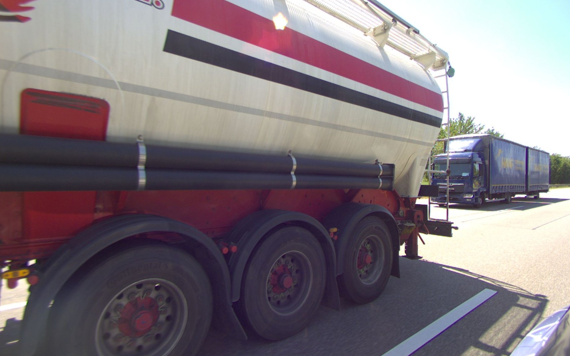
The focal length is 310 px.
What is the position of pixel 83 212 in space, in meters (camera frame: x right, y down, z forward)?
(-1.50, 0.25, 2.34)

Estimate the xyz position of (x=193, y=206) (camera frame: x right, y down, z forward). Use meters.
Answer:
(-0.85, 0.26, 2.90)

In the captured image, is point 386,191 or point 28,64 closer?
point 28,64

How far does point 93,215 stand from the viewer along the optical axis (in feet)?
7.85

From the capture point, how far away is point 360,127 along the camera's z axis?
11.9 feet

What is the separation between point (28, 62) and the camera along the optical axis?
1725 millimetres

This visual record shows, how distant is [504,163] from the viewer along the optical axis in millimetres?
18628

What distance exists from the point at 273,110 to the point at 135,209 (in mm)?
1400

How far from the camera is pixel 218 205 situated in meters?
3.06

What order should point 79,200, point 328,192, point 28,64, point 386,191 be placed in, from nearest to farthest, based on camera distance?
point 28,64 < point 79,200 < point 328,192 < point 386,191

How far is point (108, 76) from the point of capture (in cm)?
192

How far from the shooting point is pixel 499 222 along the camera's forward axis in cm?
1072

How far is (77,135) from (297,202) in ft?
7.64

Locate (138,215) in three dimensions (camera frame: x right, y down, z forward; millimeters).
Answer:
(-1199, 294, 2565)

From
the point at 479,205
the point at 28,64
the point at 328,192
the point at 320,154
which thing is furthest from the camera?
the point at 479,205

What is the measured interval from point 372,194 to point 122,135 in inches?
140

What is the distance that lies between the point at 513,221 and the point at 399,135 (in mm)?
9395

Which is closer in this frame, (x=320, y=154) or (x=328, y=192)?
(x=320, y=154)

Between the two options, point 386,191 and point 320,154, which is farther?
point 386,191

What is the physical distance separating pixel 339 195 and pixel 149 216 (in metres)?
2.52

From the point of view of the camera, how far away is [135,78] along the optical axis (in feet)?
6.69

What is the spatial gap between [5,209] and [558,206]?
21949mm

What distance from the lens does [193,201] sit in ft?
9.41
